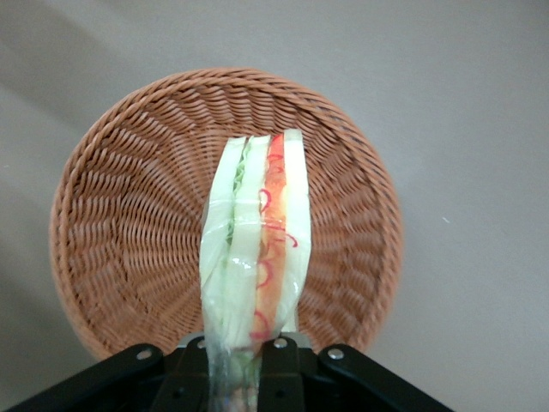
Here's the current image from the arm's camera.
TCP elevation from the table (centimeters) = 16.8
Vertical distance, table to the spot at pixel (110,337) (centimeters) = 4.6
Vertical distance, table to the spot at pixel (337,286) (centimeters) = 1.9
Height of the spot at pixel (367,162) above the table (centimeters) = 5.5
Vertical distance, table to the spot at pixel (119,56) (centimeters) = 0.0
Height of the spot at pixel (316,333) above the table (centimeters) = 2.8
